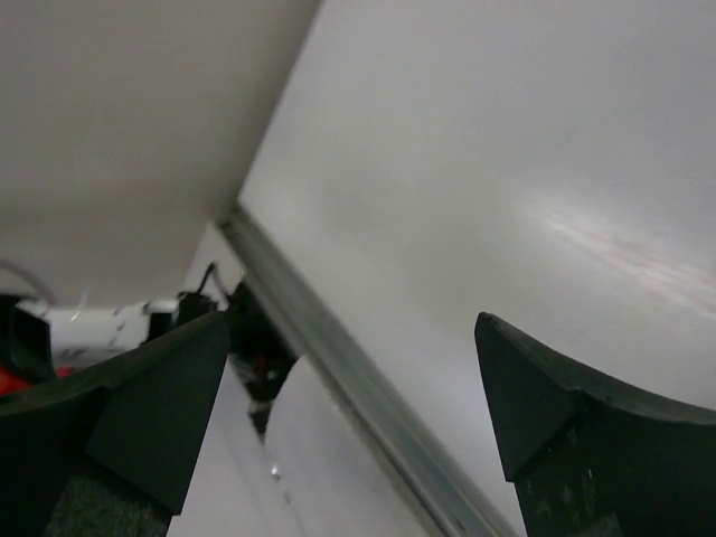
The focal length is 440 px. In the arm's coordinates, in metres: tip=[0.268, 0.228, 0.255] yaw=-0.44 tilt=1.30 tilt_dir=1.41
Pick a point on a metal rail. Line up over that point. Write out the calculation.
Metal rail: pixel (455, 503)
Spot straight below the gripper: (602, 364)
Gap right in the picture ≈ -0.137 m
Gap up in the picture ≈ -0.108 m
Picture right, in the arm's axes = (cos(yaw), sin(yaw)) = (cos(-0.44), sin(-0.44)) = (0.905, -0.426)
Picture up, in the arm's axes = (-sin(yaw), cos(yaw)) = (0.426, 0.905)
Move = gap right × picture right + gap up × picture up = -0.137 × (0.905, -0.426) + (-0.108) × (0.426, 0.905) = (-0.170, -0.039) m
Goal = tip + move = (0.268, 0.228) + (-0.170, -0.039) = (0.098, 0.189) m
Length of the move = √((-0.170)² + (-0.039)²) = 0.174 m
Already lined up (within 0.02 m)? 0.174 ≥ 0.02, so no
